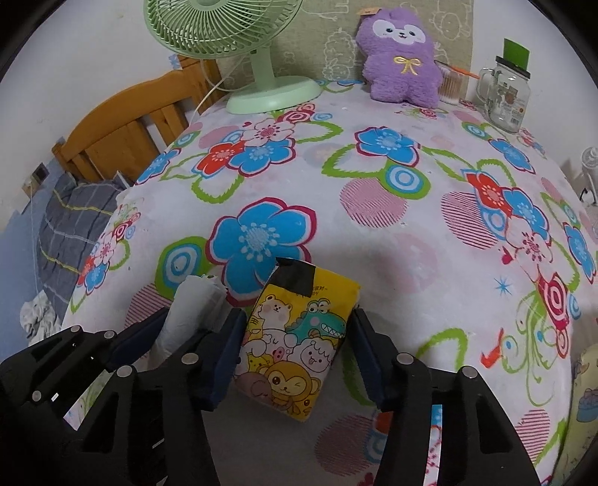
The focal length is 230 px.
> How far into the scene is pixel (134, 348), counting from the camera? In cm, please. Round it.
approx. 10 cm
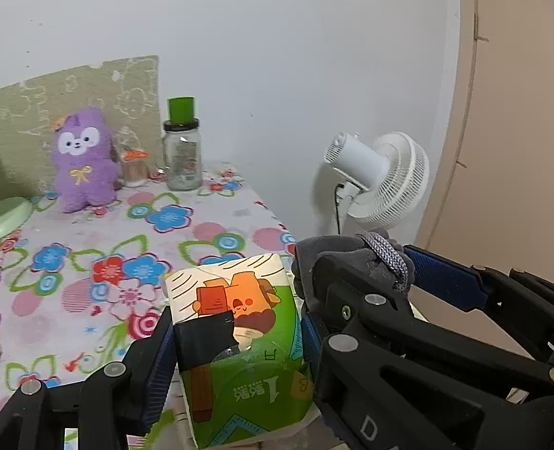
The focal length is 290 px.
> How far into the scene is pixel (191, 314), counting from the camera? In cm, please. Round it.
approx. 10 cm
